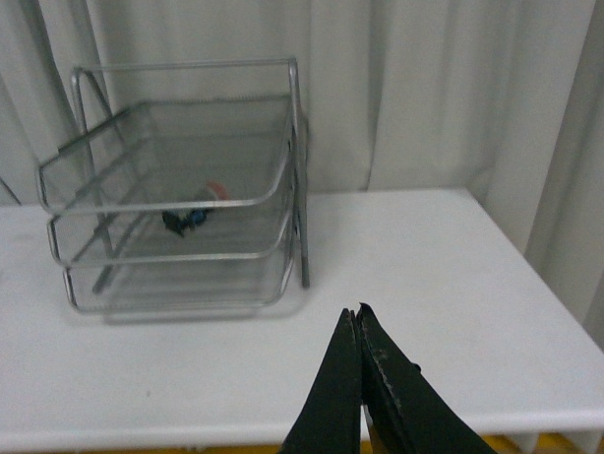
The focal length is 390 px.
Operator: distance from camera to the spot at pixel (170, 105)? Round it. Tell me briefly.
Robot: Maybe 61 centimetres.
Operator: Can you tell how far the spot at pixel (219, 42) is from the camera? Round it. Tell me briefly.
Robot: 59 centimetres or so.
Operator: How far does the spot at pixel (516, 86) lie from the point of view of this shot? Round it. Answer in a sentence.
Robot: The depth is 60 centimetres.
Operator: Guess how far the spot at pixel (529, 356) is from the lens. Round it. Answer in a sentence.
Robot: The camera is 41 centimetres from the spot at pixel (529, 356).
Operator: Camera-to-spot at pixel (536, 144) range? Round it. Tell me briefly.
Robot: Roughly 60 centimetres.
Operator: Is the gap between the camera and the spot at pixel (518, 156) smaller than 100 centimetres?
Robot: yes
